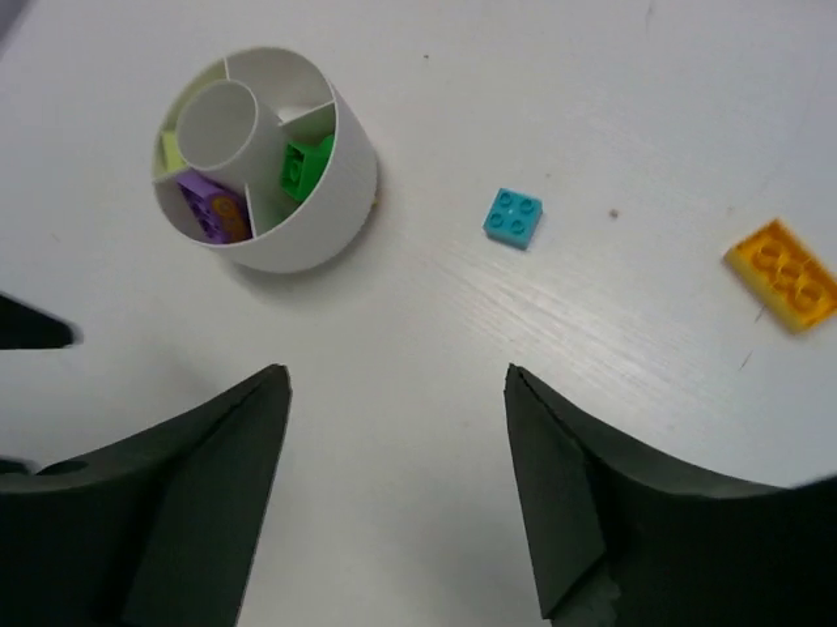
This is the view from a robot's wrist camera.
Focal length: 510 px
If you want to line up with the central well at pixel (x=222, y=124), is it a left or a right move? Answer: Left
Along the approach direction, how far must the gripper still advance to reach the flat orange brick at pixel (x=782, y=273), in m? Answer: About 0.135 m
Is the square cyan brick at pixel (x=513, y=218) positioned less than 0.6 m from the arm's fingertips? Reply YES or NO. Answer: YES
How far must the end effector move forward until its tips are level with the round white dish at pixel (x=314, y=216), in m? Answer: About 0.184 m
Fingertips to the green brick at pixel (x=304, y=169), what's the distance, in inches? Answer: About 8.6 in
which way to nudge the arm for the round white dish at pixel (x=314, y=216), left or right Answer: Left
